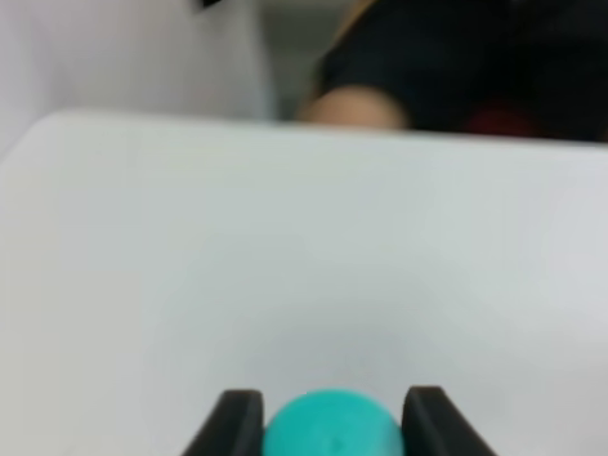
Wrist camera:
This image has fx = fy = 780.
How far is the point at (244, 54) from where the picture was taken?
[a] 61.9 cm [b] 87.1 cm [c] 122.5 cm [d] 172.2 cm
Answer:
d
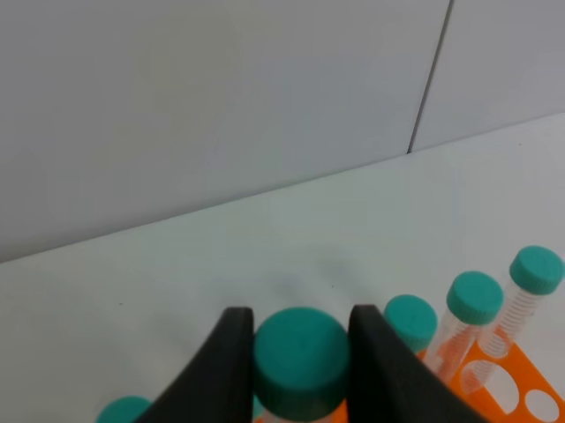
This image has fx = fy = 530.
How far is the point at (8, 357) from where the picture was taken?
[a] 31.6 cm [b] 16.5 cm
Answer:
a
